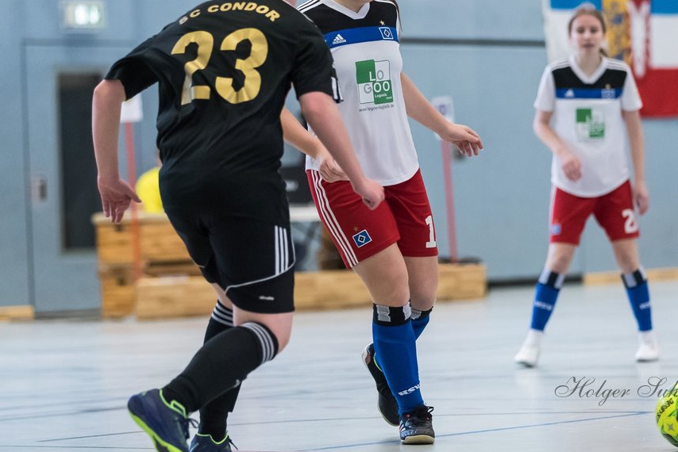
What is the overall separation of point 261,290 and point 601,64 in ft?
25.4

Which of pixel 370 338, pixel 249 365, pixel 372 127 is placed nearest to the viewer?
pixel 249 365

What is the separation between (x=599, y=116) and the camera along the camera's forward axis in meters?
14.2

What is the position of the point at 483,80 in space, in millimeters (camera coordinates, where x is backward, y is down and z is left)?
(-33323, -1791, -1771)

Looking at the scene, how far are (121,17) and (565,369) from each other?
16879 millimetres

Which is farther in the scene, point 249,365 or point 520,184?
point 520,184

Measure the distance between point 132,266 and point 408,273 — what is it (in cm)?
1761

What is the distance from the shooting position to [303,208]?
27.5m

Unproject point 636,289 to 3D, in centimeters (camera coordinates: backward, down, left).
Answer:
(-1401, 33, -154)

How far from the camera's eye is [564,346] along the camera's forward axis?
1592cm

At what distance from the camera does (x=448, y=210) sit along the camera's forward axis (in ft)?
106

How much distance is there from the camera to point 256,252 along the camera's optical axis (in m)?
6.75

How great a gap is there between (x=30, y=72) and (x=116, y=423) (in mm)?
18597

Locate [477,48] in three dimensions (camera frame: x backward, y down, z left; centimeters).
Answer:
(-3335, -218, -170)

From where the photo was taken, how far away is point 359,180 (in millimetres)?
6882

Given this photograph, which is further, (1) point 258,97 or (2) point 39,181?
(2) point 39,181

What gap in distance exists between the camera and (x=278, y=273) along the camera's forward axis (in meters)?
6.86

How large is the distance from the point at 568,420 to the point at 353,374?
4379mm

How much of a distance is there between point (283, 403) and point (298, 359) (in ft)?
14.3

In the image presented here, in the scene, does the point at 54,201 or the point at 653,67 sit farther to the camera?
the point at 653,67

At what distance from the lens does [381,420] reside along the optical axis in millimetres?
9845

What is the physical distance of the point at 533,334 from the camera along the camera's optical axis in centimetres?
1378

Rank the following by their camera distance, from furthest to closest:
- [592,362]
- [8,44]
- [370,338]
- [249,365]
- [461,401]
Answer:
[8,44]
[370,338]
[592,362]
[461,401]
[249,365]
